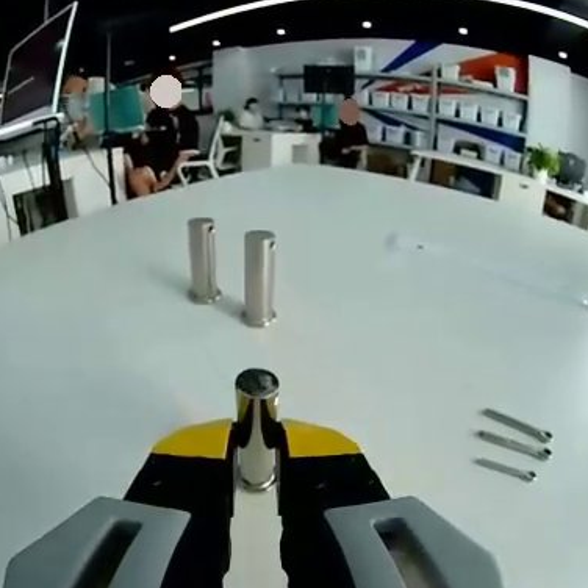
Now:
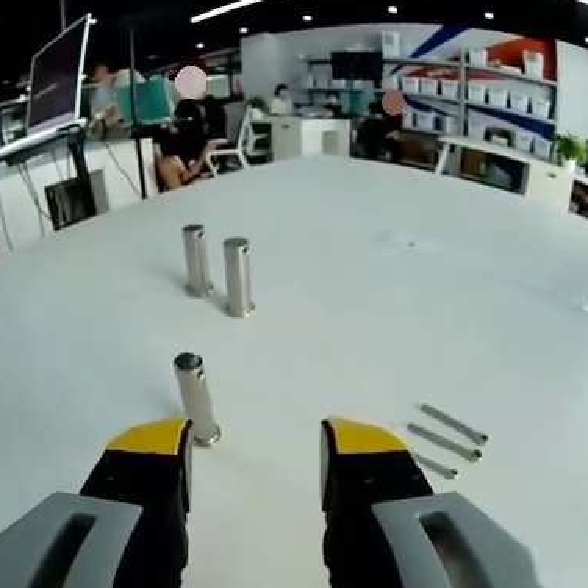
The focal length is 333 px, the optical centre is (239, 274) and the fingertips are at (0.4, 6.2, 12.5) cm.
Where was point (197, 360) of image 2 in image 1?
[270, 379]
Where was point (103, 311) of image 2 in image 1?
[92, 319]
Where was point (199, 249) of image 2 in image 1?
[207, 246]
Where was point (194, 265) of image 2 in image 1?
[201, 265]
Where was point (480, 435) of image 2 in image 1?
[544, 433]
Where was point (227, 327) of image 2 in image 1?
[244, 337]
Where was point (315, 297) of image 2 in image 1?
[337, 302]
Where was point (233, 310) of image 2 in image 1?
[251, 318]
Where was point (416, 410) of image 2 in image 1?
[480, 416]
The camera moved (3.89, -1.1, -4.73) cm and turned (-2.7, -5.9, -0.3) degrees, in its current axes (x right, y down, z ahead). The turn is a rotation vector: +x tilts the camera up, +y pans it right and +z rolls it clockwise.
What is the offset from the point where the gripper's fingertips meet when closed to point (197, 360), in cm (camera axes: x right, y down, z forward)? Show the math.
Match in image 1: (270, 379)
Lens distortion: small
Corrected for the turn = (270, 379) rotated by (2.7, 5.9, 0.3) degrees = (304, 364)
Disparity in x = 304 - 197 = 107 px
Pixels from centre = 304 - 239 = 65 px
Depth = (focal length × move right - pixels from centre × move ahead) / disparity = (333 × 3.89 - 65 × (-4.73)) / 107 = (1295.37 - (-307.45)) / 107 = 1602.82 / 107 = 15.0 cm
Right of the camera = (x - centre x) × depth / focal length = (197 - 239) × 15.0 / 333 = -1.9 cm
Down from the camera = (y - centre y) × depth / focal length = (360 - 274) × 15.0 / 333 = 3.9 cm
Offset = (right, down, depth) - fingertips = (-1.9, 3.9, 15.0) - (0.4, 6.2, 12.5) = (-2.3, -2.3, 2.5) cm
If I closed now, would that point be between the fingertips? no
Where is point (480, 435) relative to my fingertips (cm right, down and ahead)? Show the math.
Match in image 1: (544, 433)
Lens distortion: too large to triangulate
Depth ≈ 14.7 cm
Right of the camera ≈ 14.9 cm
Down from the camera ≈ 9.9 cm
Offset = (right, down, depth) - fingertips = (14.9, 9.9, 14.7) - (0.4, 6.2, 12.5) = (14.5, 3.7, 2.2) cm
If I closed now, would that point be between the fingertips? no
